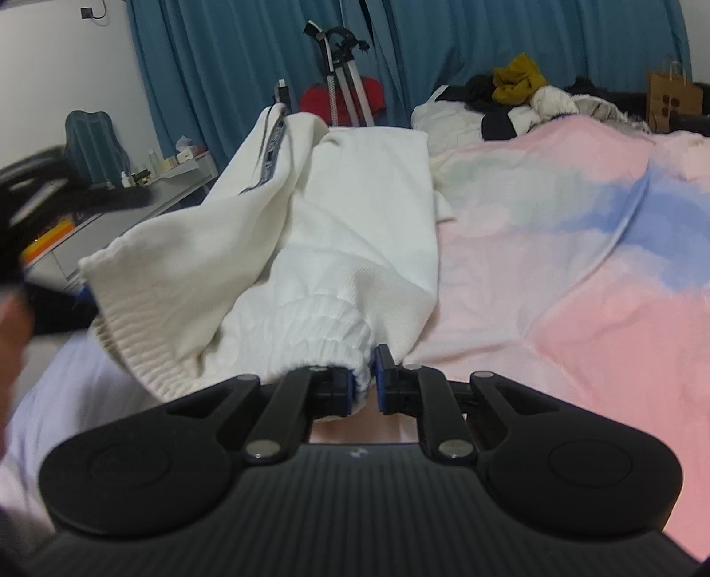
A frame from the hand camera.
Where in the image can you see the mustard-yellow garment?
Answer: (517,82)
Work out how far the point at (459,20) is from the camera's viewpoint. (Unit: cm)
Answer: 108
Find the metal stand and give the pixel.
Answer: (343,89)
